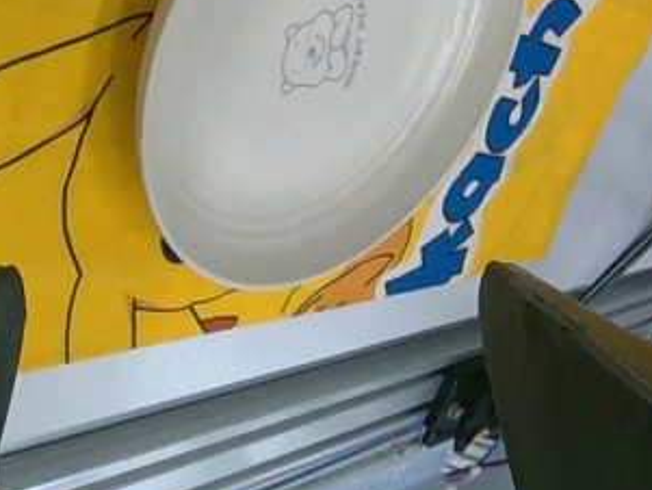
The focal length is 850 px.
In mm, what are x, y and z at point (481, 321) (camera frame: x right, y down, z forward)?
(27, 13, 153)

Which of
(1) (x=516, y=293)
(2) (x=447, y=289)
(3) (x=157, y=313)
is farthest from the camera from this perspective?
(2) (x=447, y=289)

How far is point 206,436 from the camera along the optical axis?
1.452ft

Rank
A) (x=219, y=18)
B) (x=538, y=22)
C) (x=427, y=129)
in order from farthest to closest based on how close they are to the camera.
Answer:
1. (x=538, y=22)
2. (x=427, y=129)
3. (x=219, y=18)

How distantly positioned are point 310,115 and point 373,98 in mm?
37

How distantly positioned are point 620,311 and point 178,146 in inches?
25.84

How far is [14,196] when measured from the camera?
27.3 cm

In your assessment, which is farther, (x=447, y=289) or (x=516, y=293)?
(x=447, y=289)

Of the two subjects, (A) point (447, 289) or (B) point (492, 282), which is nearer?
(B) point (492, 282)

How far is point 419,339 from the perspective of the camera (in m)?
0.559

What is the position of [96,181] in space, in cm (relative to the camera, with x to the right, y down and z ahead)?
(-8.2, -2.3, 29.5)

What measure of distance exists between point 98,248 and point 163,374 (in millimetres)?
96

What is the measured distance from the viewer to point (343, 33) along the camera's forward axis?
0.338 m

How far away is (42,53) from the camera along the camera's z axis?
25.1 cm

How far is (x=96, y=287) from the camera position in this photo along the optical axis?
32.5cm

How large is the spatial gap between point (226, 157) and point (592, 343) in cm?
23.7

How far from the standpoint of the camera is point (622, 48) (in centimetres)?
52.3

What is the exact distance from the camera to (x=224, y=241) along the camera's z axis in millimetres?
337

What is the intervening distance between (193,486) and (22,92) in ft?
0.888

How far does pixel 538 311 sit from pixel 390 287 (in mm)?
366

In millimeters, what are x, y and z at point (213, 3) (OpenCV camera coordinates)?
(-38, -82, 279)

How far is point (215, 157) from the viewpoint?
1.061 ft
